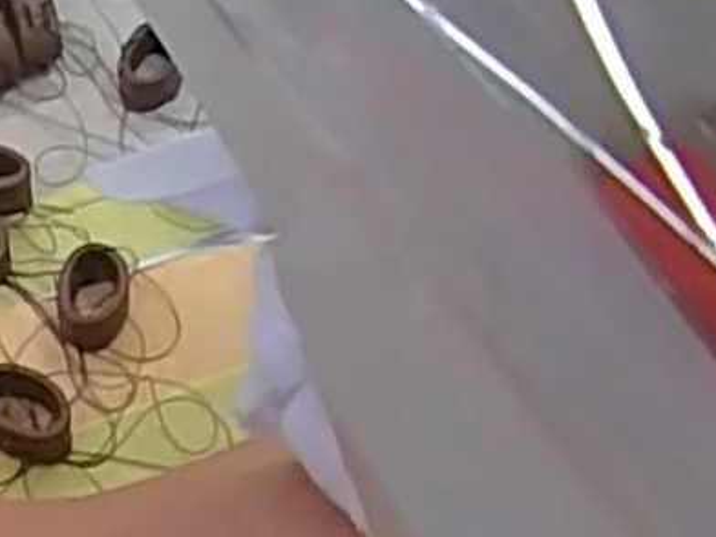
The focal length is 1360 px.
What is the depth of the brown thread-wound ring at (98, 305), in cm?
27.7
